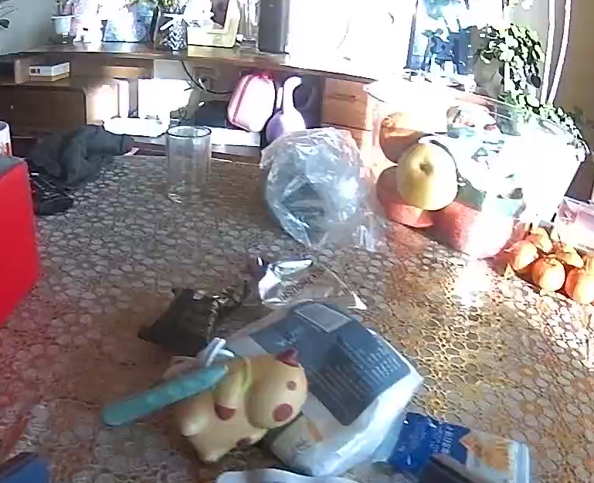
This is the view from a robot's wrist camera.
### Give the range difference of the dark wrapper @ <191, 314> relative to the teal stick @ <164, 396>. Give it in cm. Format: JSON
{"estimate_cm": 9.5}

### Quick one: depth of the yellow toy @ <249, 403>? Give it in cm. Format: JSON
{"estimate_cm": 29.8}

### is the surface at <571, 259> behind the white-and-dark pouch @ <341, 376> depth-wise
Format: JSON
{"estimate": true}

